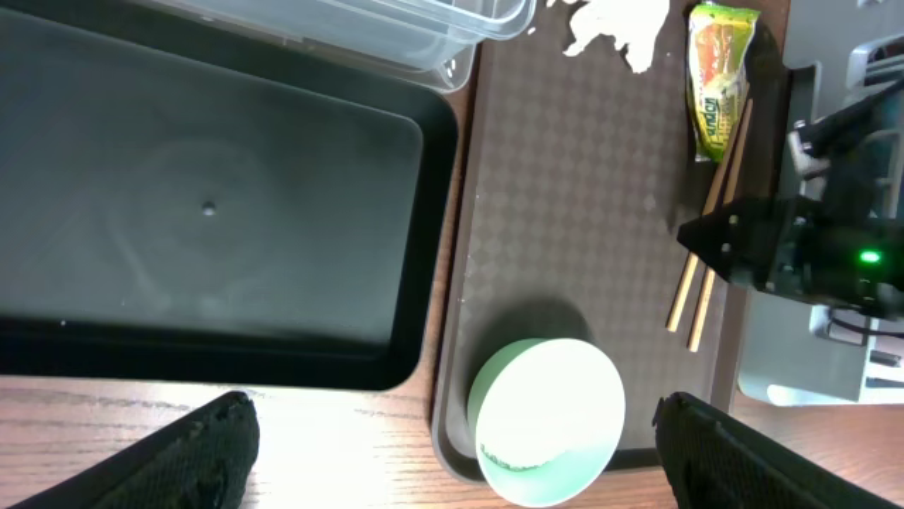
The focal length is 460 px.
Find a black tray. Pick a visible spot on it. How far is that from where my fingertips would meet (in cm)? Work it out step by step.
Where the fingertips would meet: pixel (451, 417), depth ≈ 9.5 cm
Black tray: pixel (228, 167), depth ≈ 27.3 cm
Ahead = object depth - fingertip depth = 27.3 - 9.5 = 17.8 cm
Right of the fingertips ≈ -13.5 cm
Down from the fingertips ≈ -8.6 cm
Straight-line distance = √(ahead² + right² + down²) = √(17.8² + (-13.5)² + (-8.6)²) = 23.9 cm
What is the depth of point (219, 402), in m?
0.088
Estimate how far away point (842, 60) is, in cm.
39.5
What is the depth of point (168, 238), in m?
0.265
